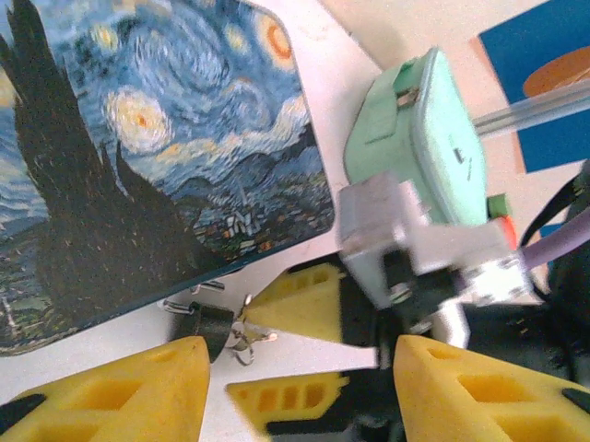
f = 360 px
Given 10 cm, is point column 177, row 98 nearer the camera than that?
no
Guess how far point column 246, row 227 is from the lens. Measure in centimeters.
15 cm
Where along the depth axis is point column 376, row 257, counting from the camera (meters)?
0.12 m
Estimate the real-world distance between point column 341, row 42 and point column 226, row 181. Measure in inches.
15 in
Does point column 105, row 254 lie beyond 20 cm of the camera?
no
